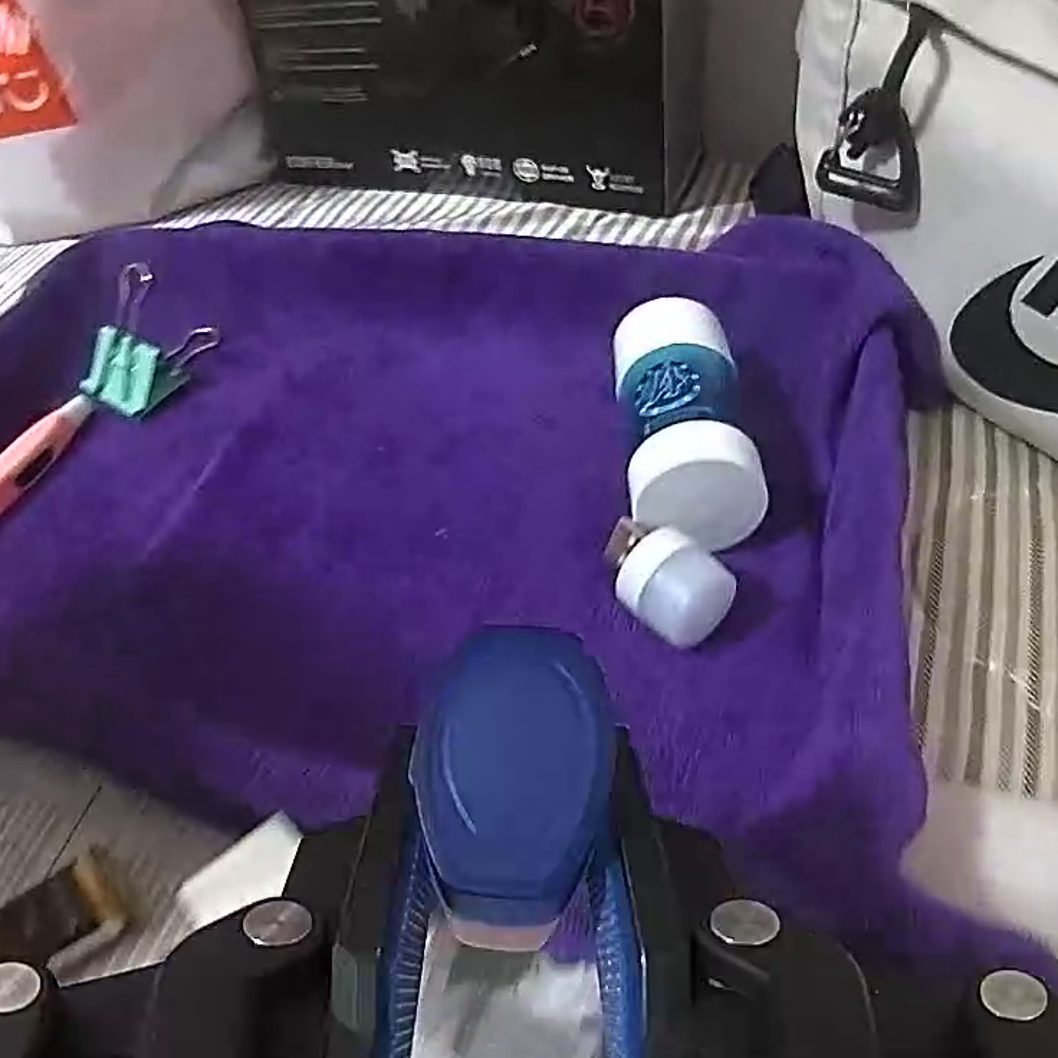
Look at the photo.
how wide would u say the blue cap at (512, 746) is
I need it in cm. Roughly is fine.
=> 2cm
